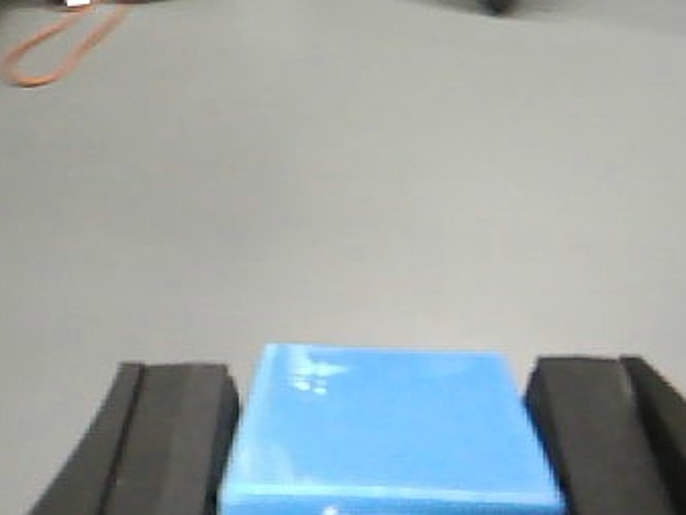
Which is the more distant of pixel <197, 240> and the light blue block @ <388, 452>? Pixel <197, 240>.
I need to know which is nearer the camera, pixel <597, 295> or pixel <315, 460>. Pixel <315, 460>.
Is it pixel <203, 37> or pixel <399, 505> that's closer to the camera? Pixel <399, 505>.
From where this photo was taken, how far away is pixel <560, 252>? 1.45 metres.
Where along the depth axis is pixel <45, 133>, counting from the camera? 1.60 metres.
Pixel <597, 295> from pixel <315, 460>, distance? 1.36 metres.
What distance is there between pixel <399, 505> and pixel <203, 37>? 1.71 metres.
